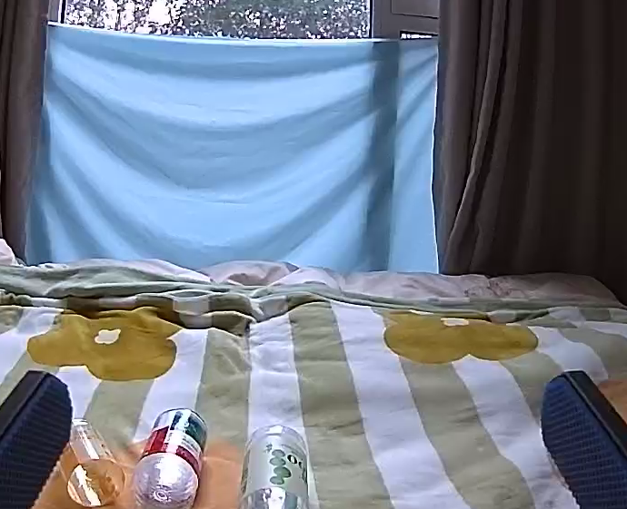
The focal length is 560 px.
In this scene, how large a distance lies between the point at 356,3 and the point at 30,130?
0.927 m

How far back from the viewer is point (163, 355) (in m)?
0.821

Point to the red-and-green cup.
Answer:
(172, 464)

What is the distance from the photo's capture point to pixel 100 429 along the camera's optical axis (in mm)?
624

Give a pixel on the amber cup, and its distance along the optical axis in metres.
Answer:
(95, 464), 0.489 metres

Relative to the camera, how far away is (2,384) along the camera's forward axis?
2.213ft

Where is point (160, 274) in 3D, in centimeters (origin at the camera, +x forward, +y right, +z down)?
(104.9, -29.4, 4.0)

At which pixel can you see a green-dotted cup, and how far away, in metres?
[273, 479], 0.464 metres

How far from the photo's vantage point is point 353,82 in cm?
142.1

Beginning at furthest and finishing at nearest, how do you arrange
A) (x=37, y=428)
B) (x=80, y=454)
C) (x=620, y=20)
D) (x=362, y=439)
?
(x=620, y=20)
(x=362, y=439)
(x=80, y=454)
(x=37, y=428)

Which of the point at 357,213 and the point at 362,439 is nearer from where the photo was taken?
the point at 362,439

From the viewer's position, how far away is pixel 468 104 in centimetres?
129.6

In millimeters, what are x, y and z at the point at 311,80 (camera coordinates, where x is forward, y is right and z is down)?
(1408, -5, -453)

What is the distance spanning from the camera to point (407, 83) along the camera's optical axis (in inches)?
56.52

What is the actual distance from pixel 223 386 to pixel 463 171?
2.786 feet

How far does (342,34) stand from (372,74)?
0.468 feet

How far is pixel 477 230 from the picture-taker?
4.371 ft

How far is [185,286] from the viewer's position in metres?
0.994

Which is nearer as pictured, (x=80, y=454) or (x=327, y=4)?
(x=80, y=454)

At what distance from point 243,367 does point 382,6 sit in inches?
41.66
